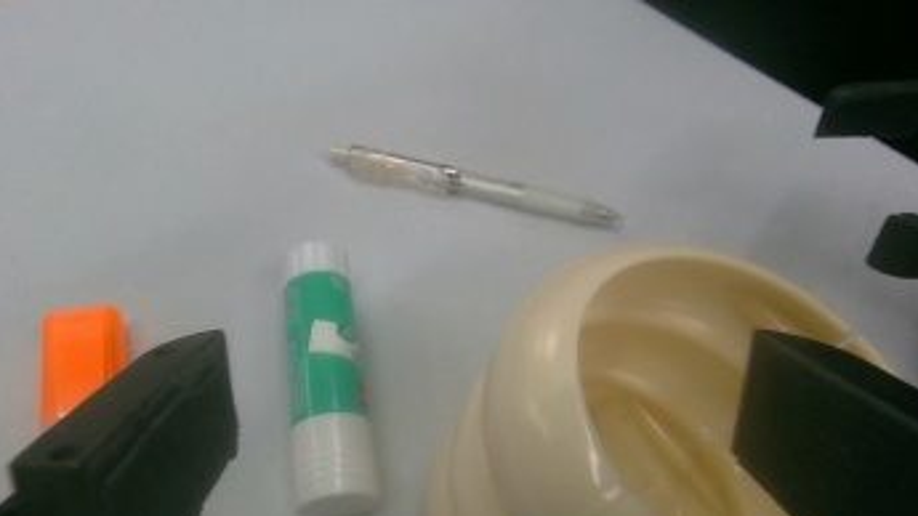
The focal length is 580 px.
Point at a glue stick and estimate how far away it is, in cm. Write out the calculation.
Location: (320, 373)
Endpoints: (291, 384), (362, 375)
Apparent size = sqrt((362 - 291)**2 + (384 - 375)**2) = 72 px
True size ~ 2.3 cm
Distance from the camera = focal length * true size / apparent size = 580 * 2.3 / 72 = 18.5 cm
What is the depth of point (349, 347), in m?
0.195
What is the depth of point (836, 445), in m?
0.075
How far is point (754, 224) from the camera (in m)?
0.322
